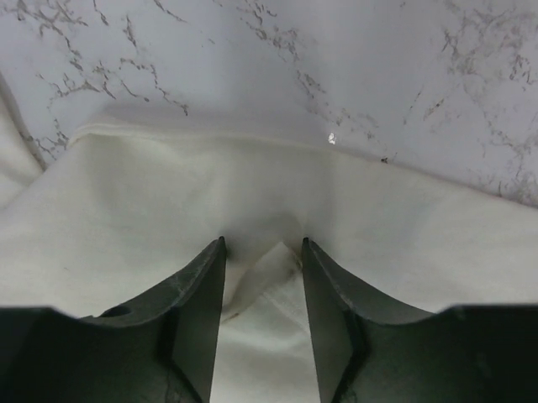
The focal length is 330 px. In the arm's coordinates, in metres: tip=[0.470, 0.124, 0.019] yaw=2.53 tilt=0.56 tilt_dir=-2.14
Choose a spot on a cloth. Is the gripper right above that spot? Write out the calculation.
Cloth: at (139, 195)
Going straight down, the gripper lands at: (263, 248)
Error right in the image ≈ -0.052 m
Error up in the image ≈ 0.026 m
Image right, in the arm's axes = (cos(yaw), sin(yaw)) = (cos(2.53), sin(2.53)) = (-0.819, 0.574)
Image up, in the arm's axes = (-sin(yaw), cos(yaw)) = (-0.574, -0.819)
Move = error right * image right + error up * image up = -0.052 * (-0.819, 0.574) + 0.026 * (-0.574, -0.819) = (0.028, -0.051) m
Goal = tip + move = (0.470, 0.124) + (0.028, -0.051) = (0.498, 0.073) m
Distance to move = sqrt(0.028^2 + (-0.051)^2) = 0.058 m
Lined up (within 0.02 m)? 0.058 >= 0.02, so no
